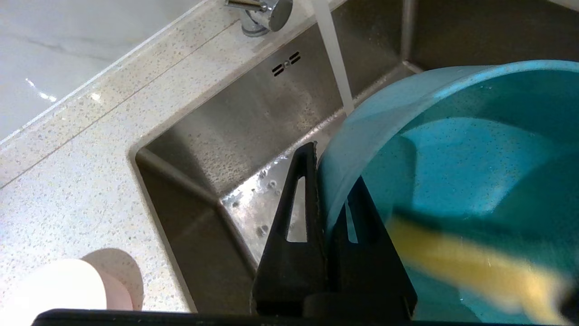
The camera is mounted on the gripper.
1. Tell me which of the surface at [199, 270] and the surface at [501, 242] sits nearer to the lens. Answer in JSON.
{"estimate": "surface at [501, 242]"}
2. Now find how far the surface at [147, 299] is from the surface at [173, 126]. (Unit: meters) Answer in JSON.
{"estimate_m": 0.219}
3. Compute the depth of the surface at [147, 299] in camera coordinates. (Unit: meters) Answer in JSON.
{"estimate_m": 0.290}
